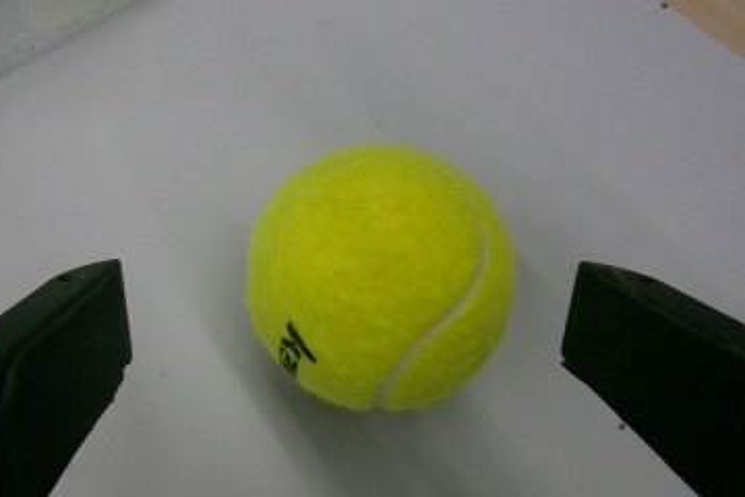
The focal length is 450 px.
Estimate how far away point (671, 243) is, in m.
0.146
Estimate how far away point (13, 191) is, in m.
0.167
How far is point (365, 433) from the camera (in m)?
0.134
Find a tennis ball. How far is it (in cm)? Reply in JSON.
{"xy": [381, 278], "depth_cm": 8.3}
